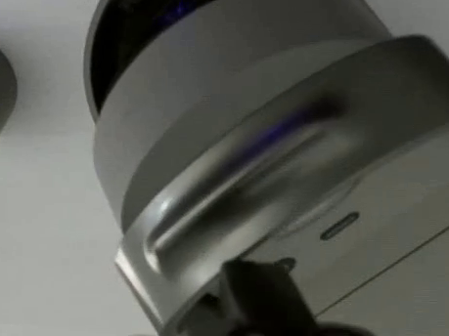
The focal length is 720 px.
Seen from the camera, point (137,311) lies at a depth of 0.64 m.
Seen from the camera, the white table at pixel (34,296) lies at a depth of 0.63 m.
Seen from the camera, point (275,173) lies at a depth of 0.21 m.
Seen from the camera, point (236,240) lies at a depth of 0.21 m.
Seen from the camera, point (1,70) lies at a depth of 0.53 m.
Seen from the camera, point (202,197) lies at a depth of 0.22 m.
